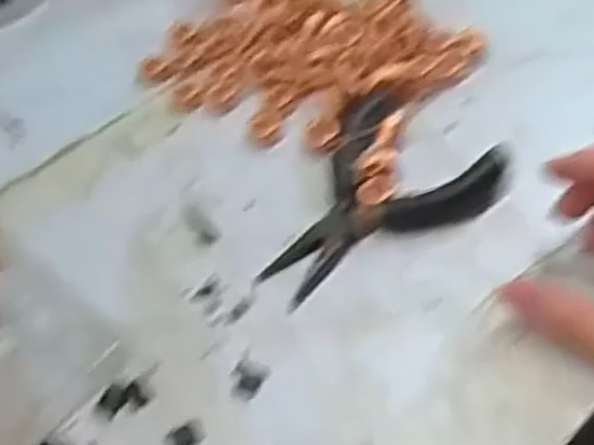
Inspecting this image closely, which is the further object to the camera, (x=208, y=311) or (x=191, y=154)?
(x=191, y=154)

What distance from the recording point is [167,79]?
464mm

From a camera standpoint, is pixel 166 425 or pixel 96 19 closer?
pixel 166 425

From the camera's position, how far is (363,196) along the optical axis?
379mm

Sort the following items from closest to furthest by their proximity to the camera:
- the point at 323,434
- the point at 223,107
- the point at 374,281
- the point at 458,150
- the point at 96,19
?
the point at 323,434 → the point at 374,281 → the point at 458,150 → the point at 223,107 → the point at 96,19

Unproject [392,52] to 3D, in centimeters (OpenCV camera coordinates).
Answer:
(5.3, -9.3, 42.8)

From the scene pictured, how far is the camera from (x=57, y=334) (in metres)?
0.351

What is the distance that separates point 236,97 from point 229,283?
0.124 m

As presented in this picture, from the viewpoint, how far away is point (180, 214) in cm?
39.7

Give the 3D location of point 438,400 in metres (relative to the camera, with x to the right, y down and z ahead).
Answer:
(0.058, 0.073, 0.317)

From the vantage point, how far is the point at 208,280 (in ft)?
1.210

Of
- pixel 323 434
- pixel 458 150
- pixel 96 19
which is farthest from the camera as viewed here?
pixel 96 19

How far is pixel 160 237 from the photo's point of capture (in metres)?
0.388

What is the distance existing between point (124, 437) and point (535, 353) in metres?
0.173

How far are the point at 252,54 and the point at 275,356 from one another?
0.646 feet

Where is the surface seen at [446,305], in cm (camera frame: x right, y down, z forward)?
(6.6, 3.7, 34.2)

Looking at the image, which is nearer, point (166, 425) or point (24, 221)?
point (166, 425)

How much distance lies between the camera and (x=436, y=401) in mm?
317

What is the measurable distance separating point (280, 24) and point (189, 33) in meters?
0.060

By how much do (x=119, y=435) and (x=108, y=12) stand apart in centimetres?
31.4

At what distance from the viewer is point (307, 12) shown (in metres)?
0.464

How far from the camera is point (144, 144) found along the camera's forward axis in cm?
43.1

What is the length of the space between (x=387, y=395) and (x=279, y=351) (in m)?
0.050
